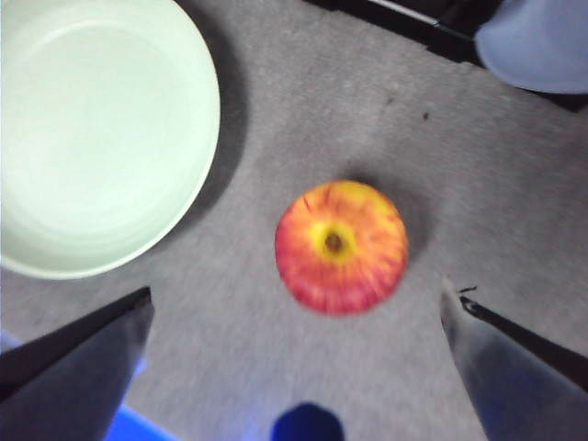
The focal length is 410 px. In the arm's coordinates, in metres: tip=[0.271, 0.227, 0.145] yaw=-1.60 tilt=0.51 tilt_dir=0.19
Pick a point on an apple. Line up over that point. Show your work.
Apple: at (342, 244)
Where the gripper would land: (316, 289)
Gap right in the image ≈ 0.012 m
Gap up in the image ≈ 0.022 m
Image right, in the arm's axes = (cos(yaw), sin(yaw)) = (cos(-1.60), sin(-1.60)) = (-0.029, -1.000)
Image up, in the arm's axes = (-sin(yaw), cos(yaw)) = (1.000, -0.029)
Move = gap right × image right + gap up × image up = 0.012 × (-0.029, -1.000) + 0.022 × (1.000, -0.029) = (0.022, -0.013) m
Goal = tip + move = (0.271, 0.227) + (0.022, -0.013) = (0.293, 0.214) m
Length of the move = √(0.022² + (-0.013)²) = 0.026 m
Lined up before moving (within 0.02 m)? 0.026 ≥ 0.02, so no
